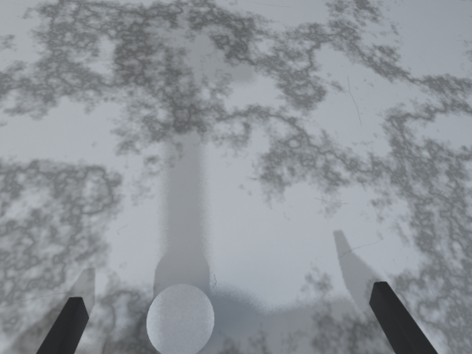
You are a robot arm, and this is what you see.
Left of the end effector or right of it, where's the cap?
left
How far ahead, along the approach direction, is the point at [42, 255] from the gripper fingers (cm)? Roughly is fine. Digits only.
2
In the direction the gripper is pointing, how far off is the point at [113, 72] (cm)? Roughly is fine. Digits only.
11
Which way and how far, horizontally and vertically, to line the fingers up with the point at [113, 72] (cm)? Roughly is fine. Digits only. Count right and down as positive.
-6, -6
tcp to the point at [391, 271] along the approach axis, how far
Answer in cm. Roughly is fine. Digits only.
3
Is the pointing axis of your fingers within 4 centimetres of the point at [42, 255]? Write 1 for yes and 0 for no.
0
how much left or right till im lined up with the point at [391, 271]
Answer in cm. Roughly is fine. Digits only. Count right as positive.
+8
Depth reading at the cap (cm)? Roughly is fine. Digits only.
11
